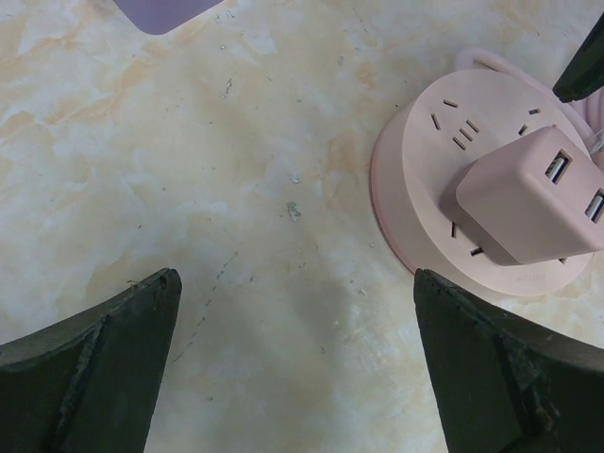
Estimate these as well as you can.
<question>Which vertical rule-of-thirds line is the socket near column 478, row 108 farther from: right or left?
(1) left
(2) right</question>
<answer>1</answer>
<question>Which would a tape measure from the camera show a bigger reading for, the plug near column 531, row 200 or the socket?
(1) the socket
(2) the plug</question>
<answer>1</answer>
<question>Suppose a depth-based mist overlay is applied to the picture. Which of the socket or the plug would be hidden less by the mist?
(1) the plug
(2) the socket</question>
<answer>1</answer>
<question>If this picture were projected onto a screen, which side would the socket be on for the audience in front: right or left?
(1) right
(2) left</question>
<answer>1</answer>
